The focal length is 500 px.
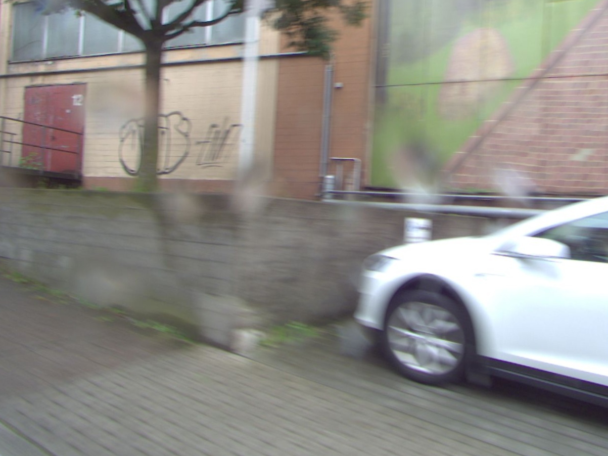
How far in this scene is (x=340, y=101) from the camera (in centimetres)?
1139

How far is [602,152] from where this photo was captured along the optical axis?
896cm

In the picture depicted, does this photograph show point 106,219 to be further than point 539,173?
No

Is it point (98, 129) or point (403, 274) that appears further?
point (98, 129)

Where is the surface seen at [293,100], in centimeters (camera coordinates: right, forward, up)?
(-23, 1198, 292)

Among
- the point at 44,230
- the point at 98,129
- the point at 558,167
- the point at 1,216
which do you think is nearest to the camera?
the point at 44,230

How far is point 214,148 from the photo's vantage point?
42.7 feet

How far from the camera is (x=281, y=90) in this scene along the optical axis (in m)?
12.1

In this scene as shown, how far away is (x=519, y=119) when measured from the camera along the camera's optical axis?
971 cm

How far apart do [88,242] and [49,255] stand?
830 mm

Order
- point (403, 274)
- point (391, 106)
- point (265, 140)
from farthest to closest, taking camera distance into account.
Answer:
point (265, 140) → point (391, 106) → point (403, 274)

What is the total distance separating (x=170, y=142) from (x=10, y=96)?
6430 mm

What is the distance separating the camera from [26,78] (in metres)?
16.4

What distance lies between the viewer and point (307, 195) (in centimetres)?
1179

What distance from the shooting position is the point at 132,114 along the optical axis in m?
14.3

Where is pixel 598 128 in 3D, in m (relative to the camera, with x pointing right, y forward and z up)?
(5.72, 8.97, 1.86)

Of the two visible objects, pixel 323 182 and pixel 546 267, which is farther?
pixel 323 182

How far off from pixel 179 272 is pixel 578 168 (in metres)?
8.00

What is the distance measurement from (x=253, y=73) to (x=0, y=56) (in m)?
15.4

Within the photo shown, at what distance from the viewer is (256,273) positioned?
4467 millimetres

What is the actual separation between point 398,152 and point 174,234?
7188 millimetres

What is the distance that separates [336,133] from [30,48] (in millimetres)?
10720

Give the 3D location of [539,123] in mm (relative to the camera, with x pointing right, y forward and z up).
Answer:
(4771, 9519, 2045)
